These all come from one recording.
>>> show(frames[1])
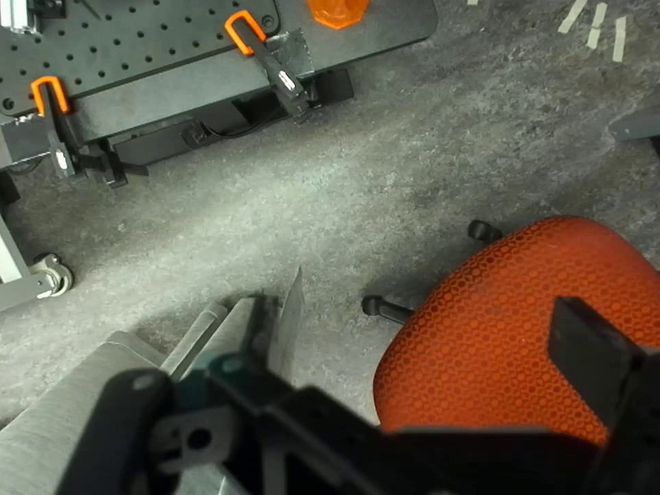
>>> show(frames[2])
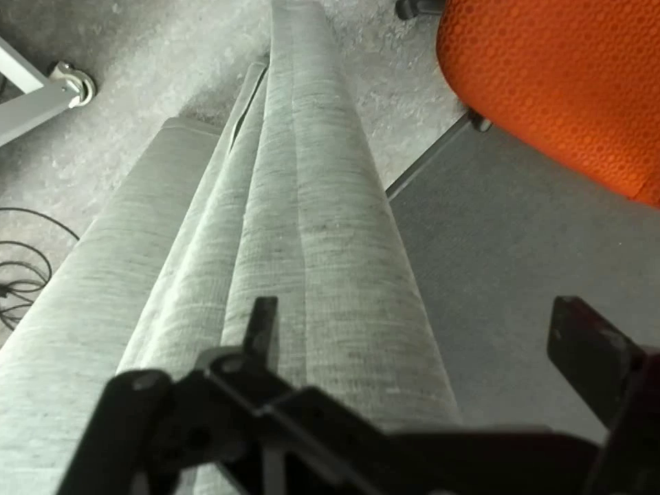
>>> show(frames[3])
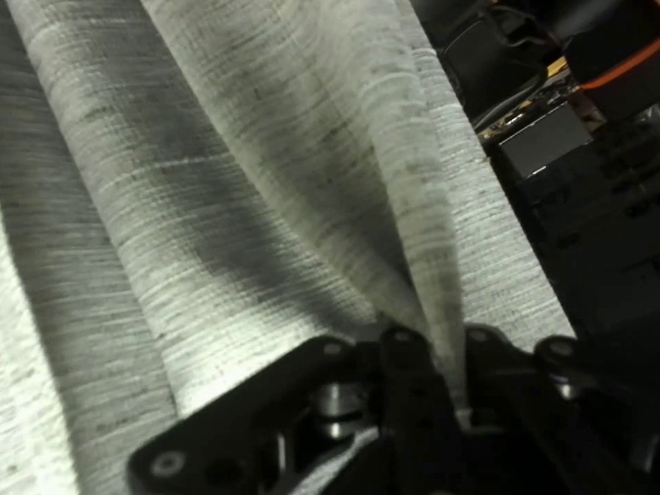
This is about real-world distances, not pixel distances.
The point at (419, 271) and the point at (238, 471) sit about 7.8 cm from each other.
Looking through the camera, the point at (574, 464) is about 7.8 cm away.
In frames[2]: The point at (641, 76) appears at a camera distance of 80.0 cm.
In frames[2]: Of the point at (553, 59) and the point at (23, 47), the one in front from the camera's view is the point at (553, 59).
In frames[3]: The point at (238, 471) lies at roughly 8.7 cm from the camera.
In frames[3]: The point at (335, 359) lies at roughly 11.5 cm from the camera.
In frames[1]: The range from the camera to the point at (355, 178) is 146.8 cm.
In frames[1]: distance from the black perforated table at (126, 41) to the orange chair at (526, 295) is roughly 69.1 cm
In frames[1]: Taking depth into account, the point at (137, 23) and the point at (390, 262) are 106.0 cm apart.
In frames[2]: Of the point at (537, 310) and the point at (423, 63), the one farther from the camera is the point at (537, 310).
